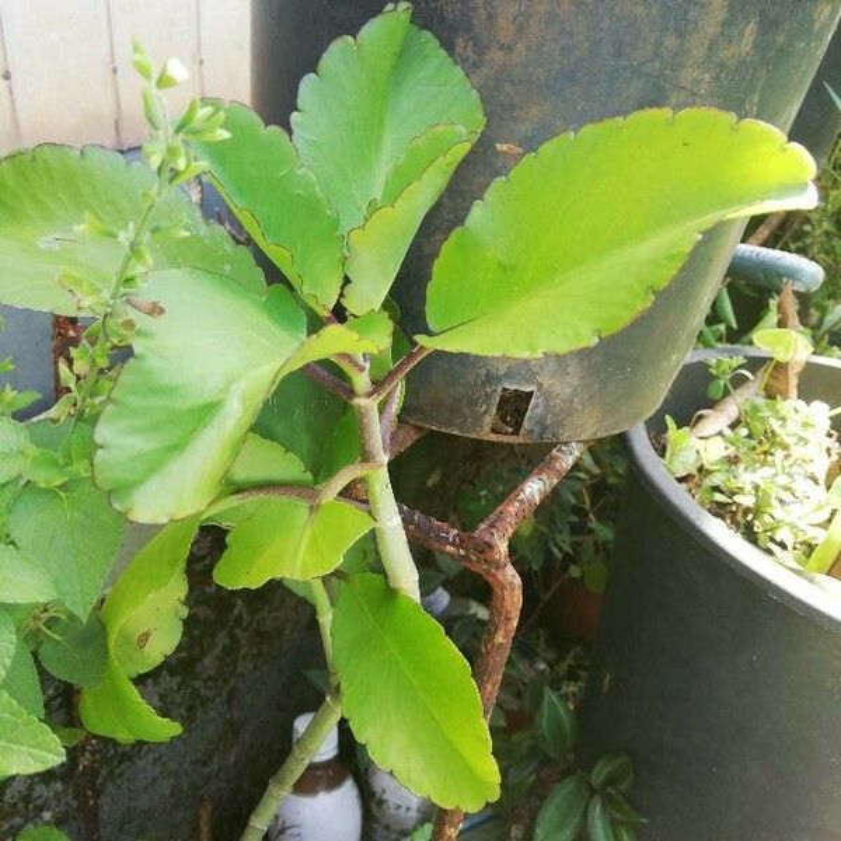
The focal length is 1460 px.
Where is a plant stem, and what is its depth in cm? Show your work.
Position in the image: (383, 498)
Opposite edges: (358, 374), (408, 596)
Size in the image = √((408 - 358)² + (596 - 374)²) = 228 px
True size ≈ 10.0 cm
Depth = focal length × true size / size in the image = 1460 × 10.0 / 228 = 64.0 cm
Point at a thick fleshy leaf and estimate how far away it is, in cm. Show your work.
Position in the image: (603, 226)
Opposite edges: (418, 338), (780, 133)
Size in the image = √((780 - 418)² + (338 - 133)²) = 416 px
True size ≈ 15.7 cm
Depth = focal length × true size / size in the image = 1460 × 15.7 / 416 = 55.1 cm
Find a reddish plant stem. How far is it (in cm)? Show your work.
Position in the image: (398, 372)
Opposite edges: (370, 397), (429, 348)
Size in the image = √((429 - 370)² + (397 - 348)²) = 77 px
True size ≈ 3.2 cm
Depth = focal length × true size / size in the image = 1460 × 3.2 / 77 = 60.7 cm
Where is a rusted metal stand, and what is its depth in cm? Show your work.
Position in the image: (496, 573)
Opposite edges: (440, 840), (558, 445)
Size in the image = √((558 - 440)² + (840 - 445)²) = 412 px
True size ≈ 20.8 cm
Depth = focal length × true size / size in the image = 1460 × 20.8 / 412 = 73.7 cm
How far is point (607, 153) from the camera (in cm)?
55.3
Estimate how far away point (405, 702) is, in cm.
64.1
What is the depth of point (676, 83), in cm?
65.0
